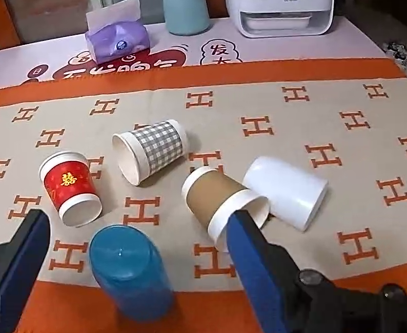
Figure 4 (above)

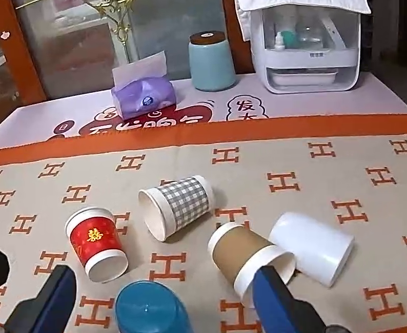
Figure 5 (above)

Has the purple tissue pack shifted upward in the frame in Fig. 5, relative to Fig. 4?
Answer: no
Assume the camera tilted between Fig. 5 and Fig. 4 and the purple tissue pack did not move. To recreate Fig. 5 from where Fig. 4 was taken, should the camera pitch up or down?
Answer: up
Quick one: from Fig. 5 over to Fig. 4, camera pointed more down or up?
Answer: down
